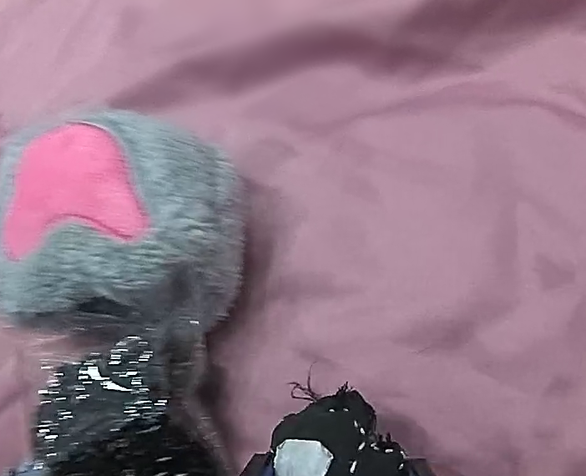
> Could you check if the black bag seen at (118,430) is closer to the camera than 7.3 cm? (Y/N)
N
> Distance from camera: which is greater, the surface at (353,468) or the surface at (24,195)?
The more distant is the surface at (24,195).
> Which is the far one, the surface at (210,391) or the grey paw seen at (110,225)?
The more distant is the surface at (210,391).
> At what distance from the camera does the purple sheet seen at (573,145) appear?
It's about 18.1 cm away.
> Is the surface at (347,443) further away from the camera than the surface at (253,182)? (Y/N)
N
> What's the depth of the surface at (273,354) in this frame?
19.5 cm or so.
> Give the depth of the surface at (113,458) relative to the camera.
The depth is 17.0 cm.
